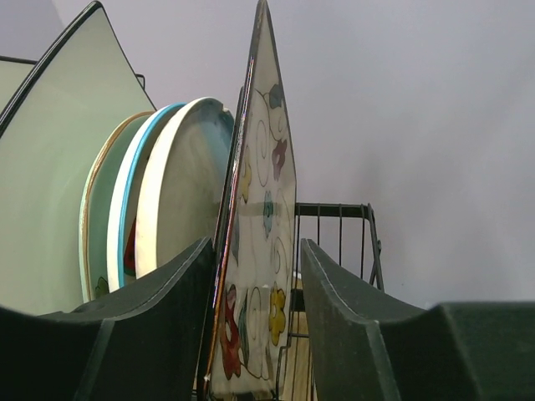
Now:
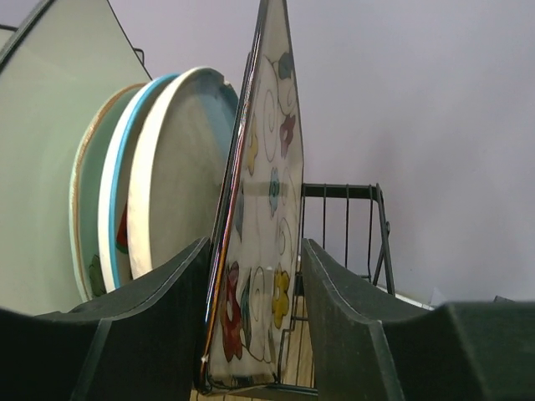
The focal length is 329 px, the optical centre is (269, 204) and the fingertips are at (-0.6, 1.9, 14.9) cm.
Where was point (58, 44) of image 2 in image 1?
[72, 75]
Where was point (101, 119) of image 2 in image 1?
[109, 148]
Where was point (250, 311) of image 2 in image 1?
[247, 330]
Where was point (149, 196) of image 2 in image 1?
[156, 223]
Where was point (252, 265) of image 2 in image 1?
[249, 284]
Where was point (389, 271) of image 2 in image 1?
[381, 289]
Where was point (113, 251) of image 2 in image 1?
[121, 274]
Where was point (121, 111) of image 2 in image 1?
[130, 140]
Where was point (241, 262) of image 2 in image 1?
[238, 283]
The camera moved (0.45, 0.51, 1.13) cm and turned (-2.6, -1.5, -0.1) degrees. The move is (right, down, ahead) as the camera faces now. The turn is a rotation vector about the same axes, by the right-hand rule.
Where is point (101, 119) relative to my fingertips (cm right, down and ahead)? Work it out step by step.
Match in image 1: (109, 148)
Lens distortion: small
Corrected for the turn = (109, 148) rotated by (2.6, 1.5, 0.1) degrees = (118, 133)
Disparity in x = 118 - 101 = 17 px
Pixels from centre = 118 - 269 = -151 px
Depth = (focal length * move right - pixels from centre * move ahead) / disparity = (329 * 0.45 - (-151) * 1.13) / 17 = (148.05 - (-170.63)) / 17 = 318.68 / 17 = 18.7 cm
Right of the camera = (x - centre x) * depth / focal length = (101 - 269) * 18.7 / 329 = -9.5 cm
Down from the camera = (y - centre y) * depth / focal length = (119 - 204) * 18.7 / 329 = -4.8 cm
From the fingertips = (right, down, depth) - fingertips = (-9.5, -4.8, 18.7) - (-0.6, 1.9, 14.9) = (-8.9, -6.7, 3.8) cm
Between the fingers? no
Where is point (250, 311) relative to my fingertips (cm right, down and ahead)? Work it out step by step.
Match in image 1: (247, 330)
Lens distortion: small
Corrected for the turn = (247, 330) rotated by (2.6, 1.5, 0.1) degrees = (256, 313)
Disparity in x = 256 - 250 = 6 px, too small to triangulate
Depth by eye ≈ 16.7 cm
Right of the camera = (x - centre x) * depth / focal length = (250 - 269) * 16.7 / 329 = -1.0 cm
Down from the camera = (y - centre y) * depth / focal length = (311 - 204) * 16.7 / 329 = 5.4 cm
From the fingertips = (right, down, depth) - fingertips = (-1.0, 5.4, 16.7) - (-0.6, 1.9, 14.9) = (-0.4, 3.5, 1.8) cm
Between the fingers? no
